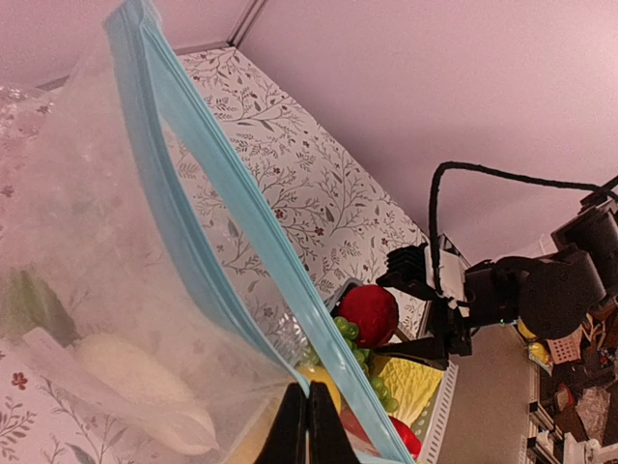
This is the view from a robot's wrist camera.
Please report the distance between the lens and the surface at <217, 61>. -> 638 mm
Judge whether the surface at <438, 360> lies more than 600 mm away from the camera. -> no
Between the surface at <195, 449> and the surface at <280, 101>, which is at greater depth? -> the surface at <280, 101>
